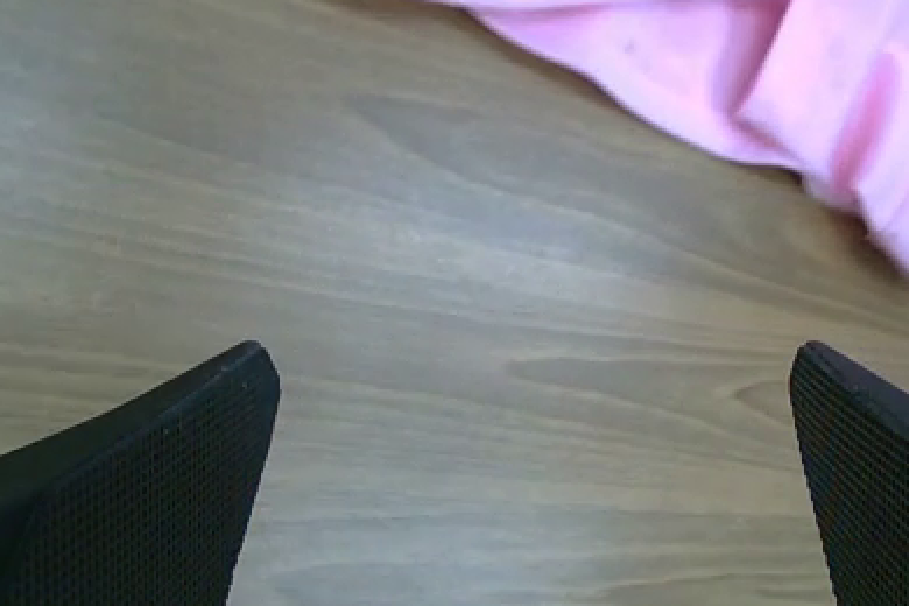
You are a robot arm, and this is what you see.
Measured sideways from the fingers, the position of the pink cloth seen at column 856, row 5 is 11.3 cm right.
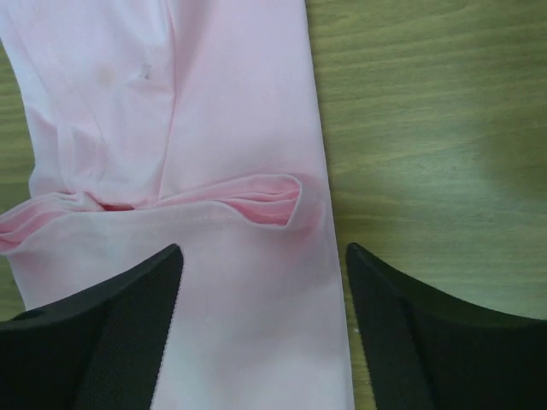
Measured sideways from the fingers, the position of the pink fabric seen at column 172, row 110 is 6.1 cm left.
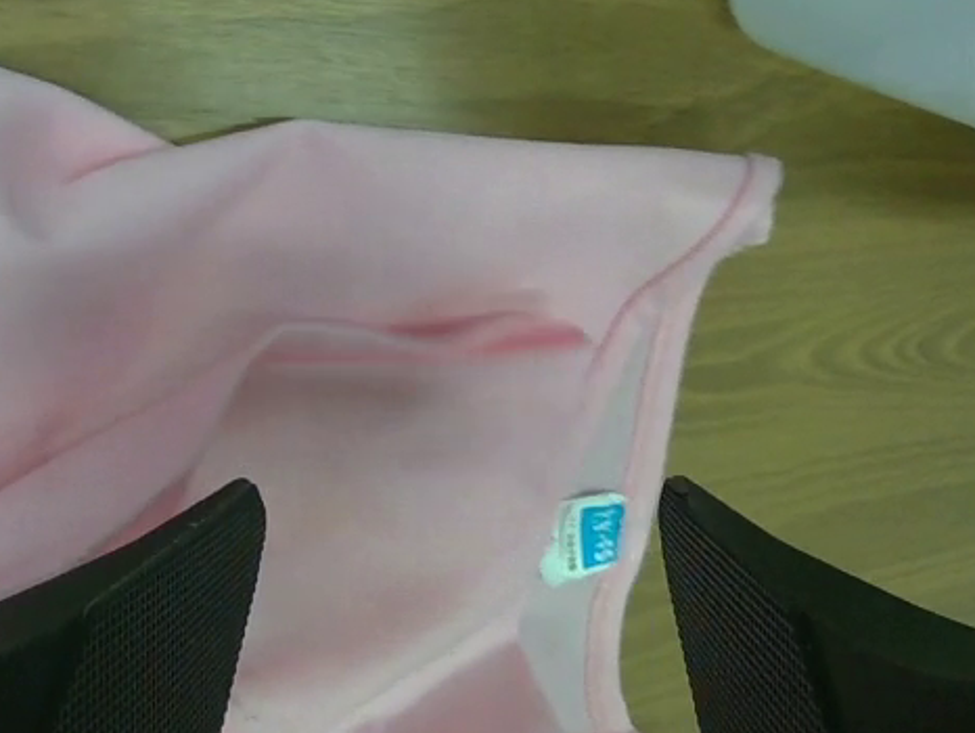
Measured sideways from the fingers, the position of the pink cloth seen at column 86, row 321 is 7.3 cm left.
